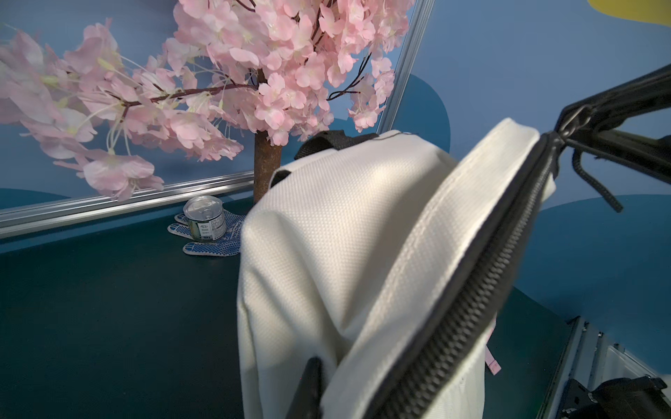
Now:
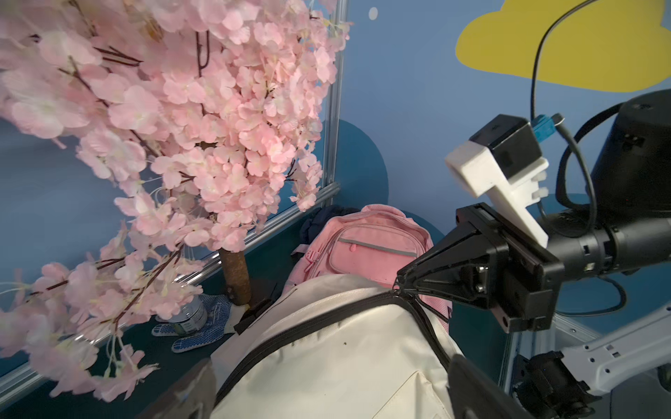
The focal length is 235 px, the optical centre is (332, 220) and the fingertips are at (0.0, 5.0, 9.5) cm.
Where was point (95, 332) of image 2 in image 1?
[99, 105]
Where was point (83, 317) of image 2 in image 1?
[91, 87]
